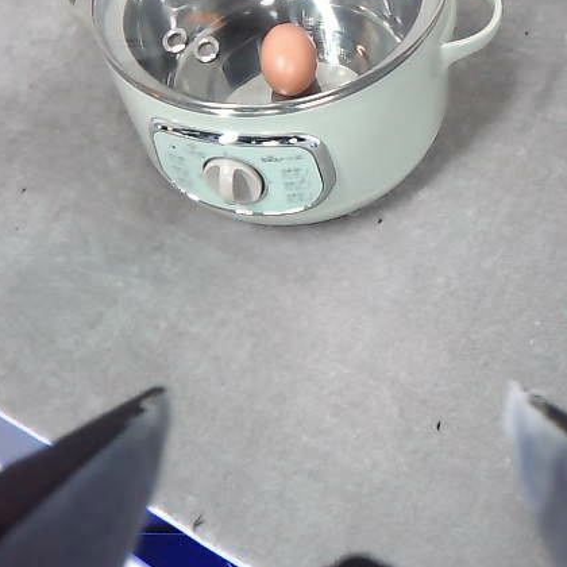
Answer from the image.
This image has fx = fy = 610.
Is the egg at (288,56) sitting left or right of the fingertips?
left
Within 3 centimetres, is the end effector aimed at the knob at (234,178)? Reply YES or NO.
NO
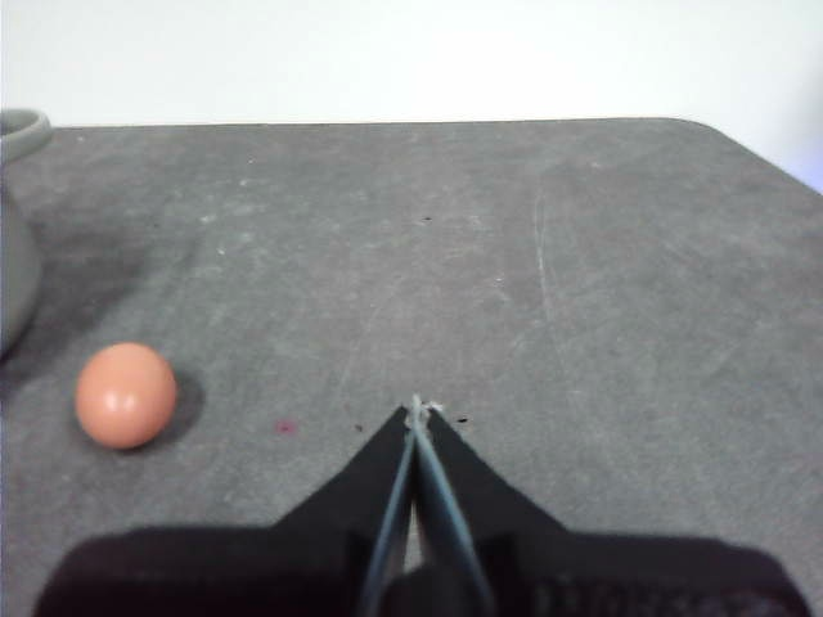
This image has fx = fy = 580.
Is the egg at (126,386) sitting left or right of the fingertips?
left
